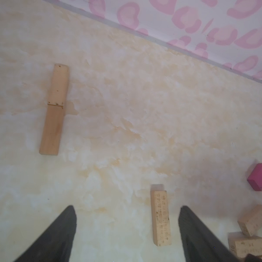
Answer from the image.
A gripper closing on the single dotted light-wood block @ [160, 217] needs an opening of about 2.9 cm.
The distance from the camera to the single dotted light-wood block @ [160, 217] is 24.2 cm.
